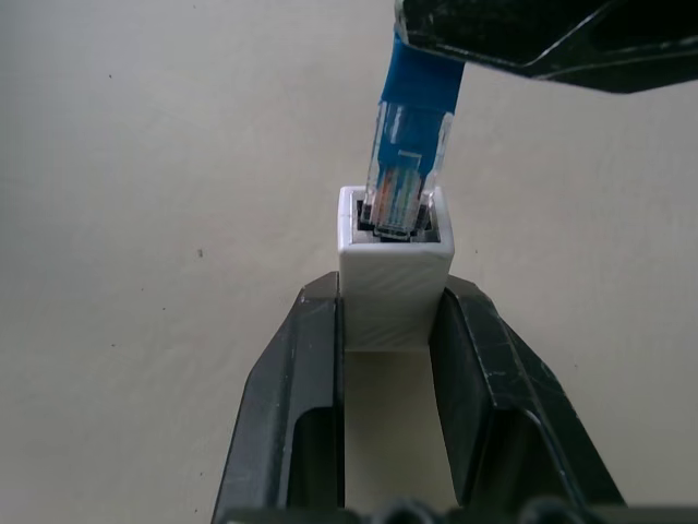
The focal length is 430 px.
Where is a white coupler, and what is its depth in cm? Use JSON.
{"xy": [393, 274], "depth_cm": 7.9}
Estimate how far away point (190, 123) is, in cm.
13.0
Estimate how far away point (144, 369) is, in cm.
9.9
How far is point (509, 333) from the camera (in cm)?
7.1
